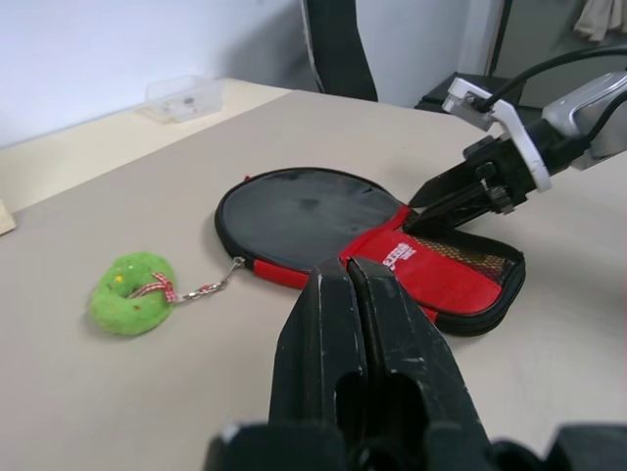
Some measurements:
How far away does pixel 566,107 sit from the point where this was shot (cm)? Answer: The depth is 28.9cm.
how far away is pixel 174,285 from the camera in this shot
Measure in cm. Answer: Somewhere near 30.6cm.
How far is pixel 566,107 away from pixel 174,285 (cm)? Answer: My estimate is 33.3cm.
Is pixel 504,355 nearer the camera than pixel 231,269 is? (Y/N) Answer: Y
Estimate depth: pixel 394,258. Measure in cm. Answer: It's about 31.3cm away.
